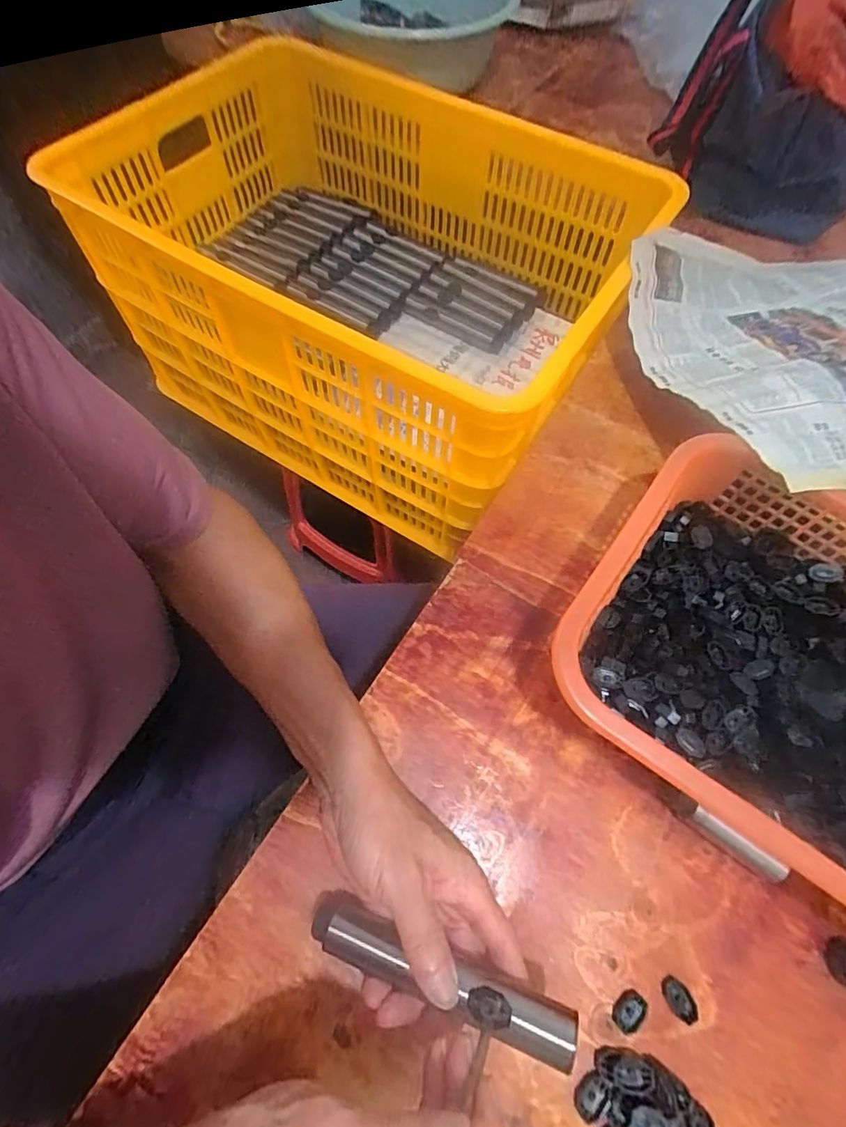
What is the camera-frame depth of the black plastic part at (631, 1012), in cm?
30.5
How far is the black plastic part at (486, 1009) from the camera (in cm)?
26.2
